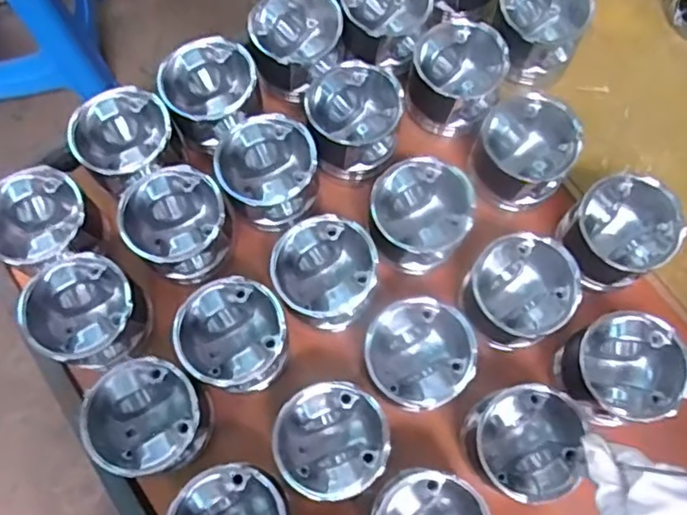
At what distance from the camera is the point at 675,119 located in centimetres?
68.7

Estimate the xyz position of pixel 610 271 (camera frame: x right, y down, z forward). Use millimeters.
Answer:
(245, 12, 580)

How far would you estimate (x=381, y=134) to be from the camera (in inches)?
23.40

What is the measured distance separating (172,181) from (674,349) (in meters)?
0.471

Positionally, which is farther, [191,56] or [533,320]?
[191,56]

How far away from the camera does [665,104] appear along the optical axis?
27.25 inches

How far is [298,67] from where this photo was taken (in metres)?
0.628

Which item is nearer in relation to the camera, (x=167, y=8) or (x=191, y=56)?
(x=191, y=56)

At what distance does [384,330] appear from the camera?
0.551m

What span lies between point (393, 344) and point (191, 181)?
0.240 meters

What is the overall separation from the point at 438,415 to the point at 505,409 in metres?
0.085

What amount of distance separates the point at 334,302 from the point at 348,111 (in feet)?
0.678

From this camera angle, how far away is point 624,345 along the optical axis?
1.859ft

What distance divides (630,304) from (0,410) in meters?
1.125

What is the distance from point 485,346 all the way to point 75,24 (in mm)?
1092

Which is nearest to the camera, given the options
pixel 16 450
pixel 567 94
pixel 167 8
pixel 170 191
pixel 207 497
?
pixel 207 497

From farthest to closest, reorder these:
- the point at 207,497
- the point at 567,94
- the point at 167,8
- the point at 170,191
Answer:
the point at 167,8
the point at 567,94
the point at 170,191
the point at 207,497

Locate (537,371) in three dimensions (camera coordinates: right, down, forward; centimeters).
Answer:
(18.9, 11.2, 61.9)

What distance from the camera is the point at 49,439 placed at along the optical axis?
1202mm

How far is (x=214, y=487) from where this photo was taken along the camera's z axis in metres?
0.514

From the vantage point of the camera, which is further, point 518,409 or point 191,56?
point 191,56

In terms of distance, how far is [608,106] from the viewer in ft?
2.243

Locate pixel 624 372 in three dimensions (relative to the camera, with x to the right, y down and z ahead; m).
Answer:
(0.257, 0.105, 0.578)
